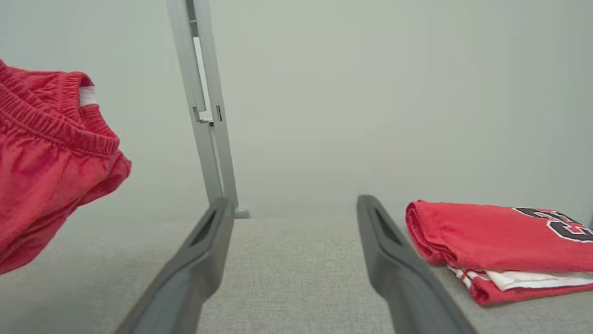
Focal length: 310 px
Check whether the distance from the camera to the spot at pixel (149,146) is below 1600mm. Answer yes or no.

Yes

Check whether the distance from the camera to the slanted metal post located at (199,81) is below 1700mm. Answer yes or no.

Yes

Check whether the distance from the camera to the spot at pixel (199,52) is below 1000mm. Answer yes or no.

Yes

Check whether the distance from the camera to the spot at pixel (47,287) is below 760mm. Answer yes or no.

Yes

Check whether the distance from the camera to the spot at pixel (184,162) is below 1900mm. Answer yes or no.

Yes

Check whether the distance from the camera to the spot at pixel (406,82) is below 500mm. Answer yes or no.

No

